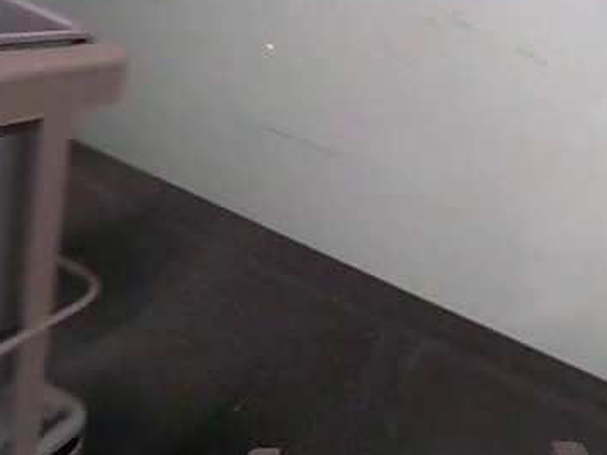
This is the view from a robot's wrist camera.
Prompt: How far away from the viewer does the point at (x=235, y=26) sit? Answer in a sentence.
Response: The point at (x=235, y=26) sits about 74.5 cm away.

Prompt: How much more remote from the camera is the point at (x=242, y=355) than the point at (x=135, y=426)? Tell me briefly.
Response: 5.6 cm behind.

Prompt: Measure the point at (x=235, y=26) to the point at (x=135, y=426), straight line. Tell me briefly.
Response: Just about 54.7 cm.

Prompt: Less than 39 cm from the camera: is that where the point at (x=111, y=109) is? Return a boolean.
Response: False

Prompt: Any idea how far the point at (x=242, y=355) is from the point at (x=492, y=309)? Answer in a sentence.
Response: They're about 46.3 cm apart.

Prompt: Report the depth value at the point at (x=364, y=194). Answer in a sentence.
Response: The depth is 75.3 cm.

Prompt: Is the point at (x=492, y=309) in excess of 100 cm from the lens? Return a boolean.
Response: False

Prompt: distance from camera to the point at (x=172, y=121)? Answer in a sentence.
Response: I'd say 82.0 cm.

